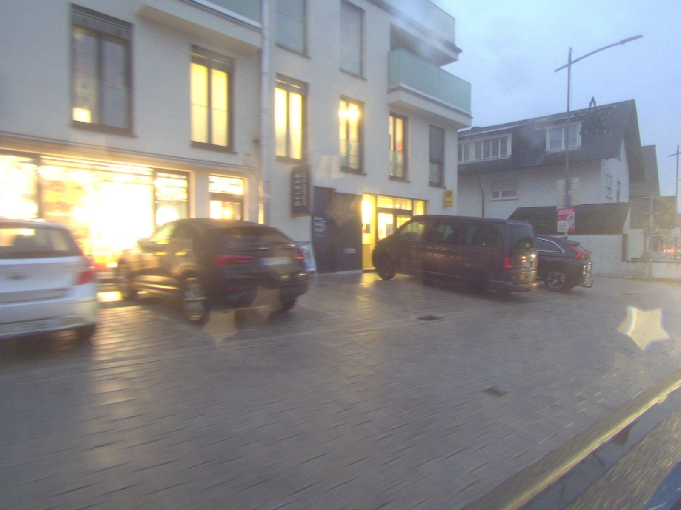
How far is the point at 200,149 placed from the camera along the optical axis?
10.7 meters

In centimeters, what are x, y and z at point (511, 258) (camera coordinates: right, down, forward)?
(405, 9, 985)

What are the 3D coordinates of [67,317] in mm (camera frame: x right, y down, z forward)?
(-2940, 652, 4678)

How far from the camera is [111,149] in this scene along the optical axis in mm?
9179

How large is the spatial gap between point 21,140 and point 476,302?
9.66m

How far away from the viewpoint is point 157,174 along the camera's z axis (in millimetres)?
10378

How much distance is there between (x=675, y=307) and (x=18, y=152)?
15627 mm

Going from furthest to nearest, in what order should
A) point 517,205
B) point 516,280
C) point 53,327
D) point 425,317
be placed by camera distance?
1. point 517,205
2. point 516,280
3. point 425,317
4. point 53,327

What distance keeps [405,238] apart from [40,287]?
9.08 meters

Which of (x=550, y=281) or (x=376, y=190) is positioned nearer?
(x=550, y=281)

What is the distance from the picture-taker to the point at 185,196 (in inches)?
419

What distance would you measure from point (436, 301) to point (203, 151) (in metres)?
6.76

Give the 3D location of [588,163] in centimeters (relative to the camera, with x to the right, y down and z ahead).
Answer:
(1463, -519, 2432)

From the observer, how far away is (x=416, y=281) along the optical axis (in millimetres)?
11989

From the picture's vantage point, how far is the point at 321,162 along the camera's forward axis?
1336 centimetres

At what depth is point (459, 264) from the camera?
1069cm

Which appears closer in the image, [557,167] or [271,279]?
[271,279]

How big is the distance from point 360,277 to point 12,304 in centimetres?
902

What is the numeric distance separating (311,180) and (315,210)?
1.67m

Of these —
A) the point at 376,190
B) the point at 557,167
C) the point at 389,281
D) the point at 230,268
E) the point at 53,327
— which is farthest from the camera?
the point at 557,167

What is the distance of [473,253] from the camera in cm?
1046

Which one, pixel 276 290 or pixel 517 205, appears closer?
pixel 276 290

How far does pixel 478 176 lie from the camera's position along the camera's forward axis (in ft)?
95.4
